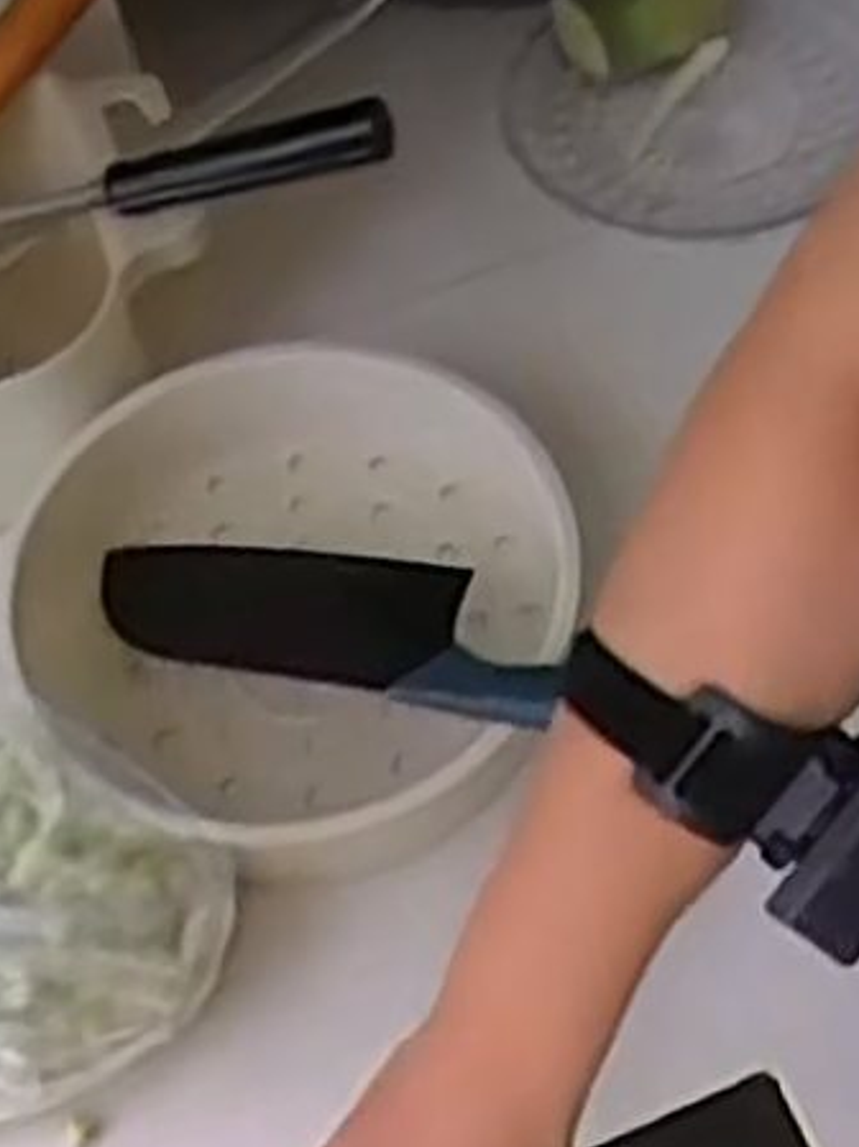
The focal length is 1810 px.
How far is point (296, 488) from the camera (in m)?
0.69
